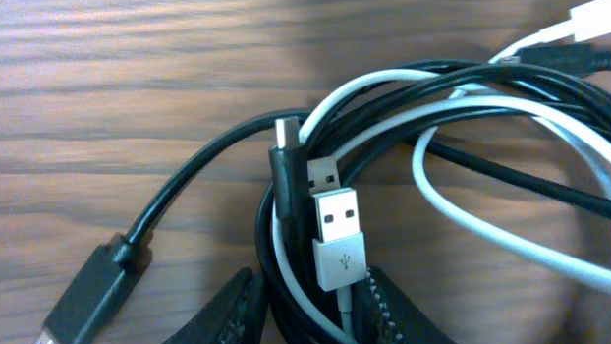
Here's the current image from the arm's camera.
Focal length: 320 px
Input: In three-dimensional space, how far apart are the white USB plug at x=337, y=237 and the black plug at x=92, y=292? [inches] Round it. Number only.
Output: 3
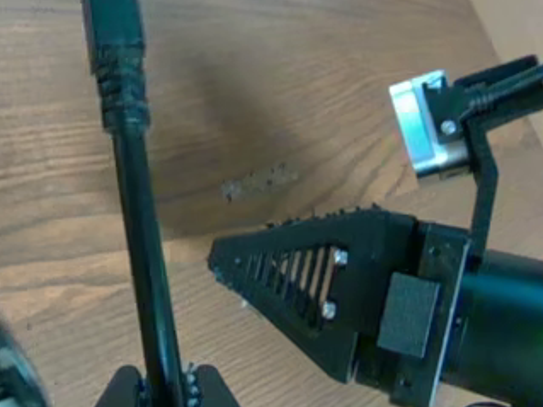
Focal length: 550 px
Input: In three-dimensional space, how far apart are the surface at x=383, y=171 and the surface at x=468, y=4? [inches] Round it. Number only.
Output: 15
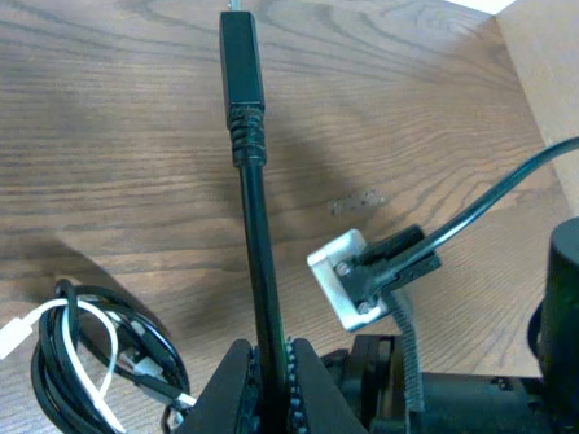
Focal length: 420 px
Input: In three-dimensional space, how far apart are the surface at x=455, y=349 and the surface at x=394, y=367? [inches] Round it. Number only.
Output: 12
